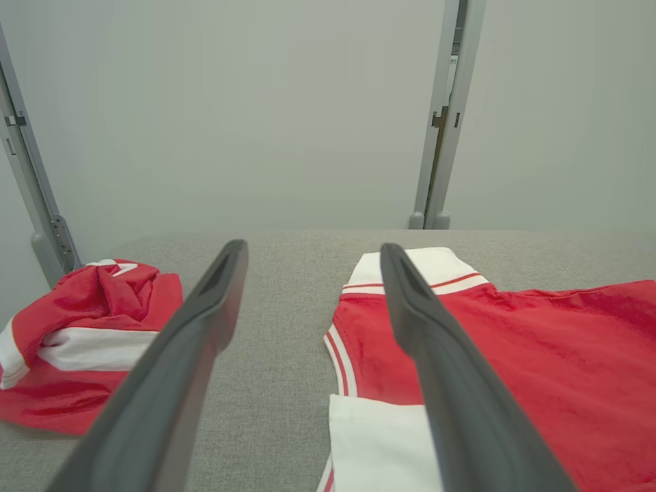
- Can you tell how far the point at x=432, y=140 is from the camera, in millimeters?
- 842 mm
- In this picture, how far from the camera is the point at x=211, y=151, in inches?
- 31.8 in
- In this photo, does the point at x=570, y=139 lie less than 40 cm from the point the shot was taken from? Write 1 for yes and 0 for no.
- 0
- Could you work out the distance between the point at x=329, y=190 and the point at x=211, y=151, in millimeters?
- 317 mm
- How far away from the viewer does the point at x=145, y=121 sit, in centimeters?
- 75.8 cm
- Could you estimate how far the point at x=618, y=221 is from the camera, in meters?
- 0.969 m
